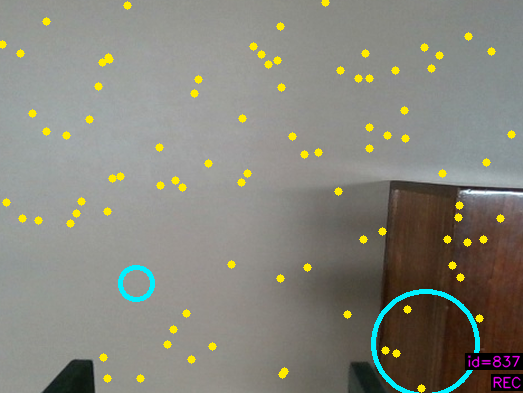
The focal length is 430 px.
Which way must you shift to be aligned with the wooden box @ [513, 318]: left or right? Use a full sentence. Measured against the claw, the wooden box @ [513, 318] lies right.
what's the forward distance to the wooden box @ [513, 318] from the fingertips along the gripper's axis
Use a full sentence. Along the tool axis, the wooden box @ [513, 318] sits beyond the tool tip by 0.234 m.
